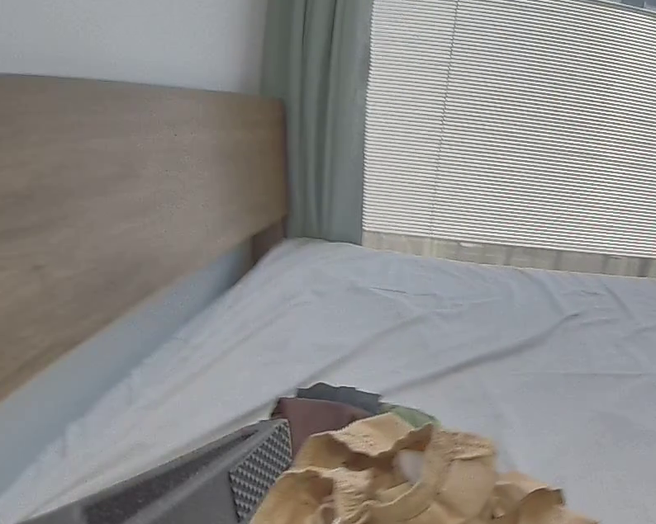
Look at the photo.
1. Along the viewing direction, how far away is the surface at (x=311, y=427) (centimetres)? Roughly is fine. Just the number.
57
2. What is the depth value of the surface at (x=335, y=229) (centimetres)? Roughly is fine. Just the number.
151
3. How far off is the surface at (x=371, y=522) from whoever took this picture (centimetres)? Roughly is fine. Just the number.
41
4. Which of the surface at (x=338, y=398) or the surface at (x=417, y=271) is the shorter distance from the camera?
surface at (x=338, y=398)
5. Give me the range from the camera to the surface at (x=420, y=331). Give it in centimetres. Roughly is fine. Just the number.
95
6. Could you estimate how far the surface at (x=582, y=313) is from the camera (centimetres)? Roughly is fine. Just the number.
100
7. Could you work out the distance between the surface at (x=311, y=427) and the surface at (x=371, y=522) (centimetres)? Roughly is fine. Just the number.
18
